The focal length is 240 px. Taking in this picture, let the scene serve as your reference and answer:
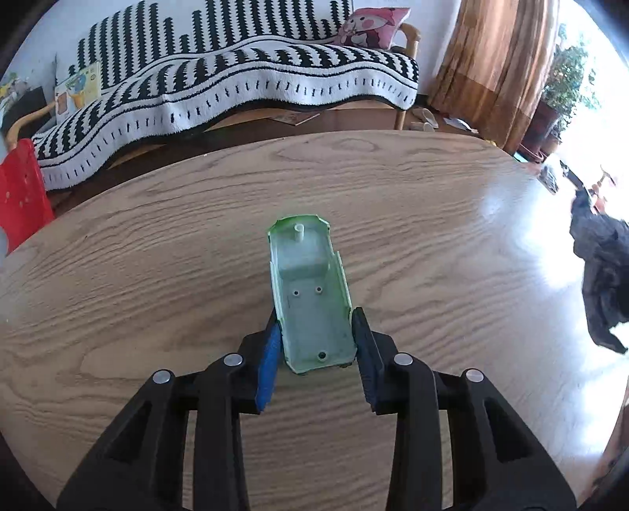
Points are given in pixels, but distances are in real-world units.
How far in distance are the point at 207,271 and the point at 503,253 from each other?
0.243 m

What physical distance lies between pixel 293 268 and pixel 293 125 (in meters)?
1.289

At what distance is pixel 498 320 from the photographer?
0.443ft

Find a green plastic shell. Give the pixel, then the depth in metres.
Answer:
(310, 291), 0.117 metres

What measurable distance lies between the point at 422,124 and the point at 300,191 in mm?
1451

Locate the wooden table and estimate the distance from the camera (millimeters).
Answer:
[157, 275], 143 millimeters

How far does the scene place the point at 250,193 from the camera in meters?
0.192

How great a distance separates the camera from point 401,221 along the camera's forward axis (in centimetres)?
18.3

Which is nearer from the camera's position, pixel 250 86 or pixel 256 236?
pixel 256 236

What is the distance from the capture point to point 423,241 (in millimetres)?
172

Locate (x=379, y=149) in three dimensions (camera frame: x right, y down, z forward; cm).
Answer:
(7.1, -11.7, 24.6)

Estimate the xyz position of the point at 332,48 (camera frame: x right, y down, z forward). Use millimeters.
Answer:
(58, -708, 608)

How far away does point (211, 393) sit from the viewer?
61 millimetres

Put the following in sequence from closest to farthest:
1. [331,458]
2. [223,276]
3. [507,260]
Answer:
1. [331,458]
2. [223,276]
3. [507,260]

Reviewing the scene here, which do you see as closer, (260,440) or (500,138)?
(260,440)

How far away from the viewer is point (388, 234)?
6.85 inches

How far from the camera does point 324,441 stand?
0.095 m

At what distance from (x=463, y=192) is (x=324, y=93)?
2.089 feet

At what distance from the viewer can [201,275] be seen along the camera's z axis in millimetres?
146
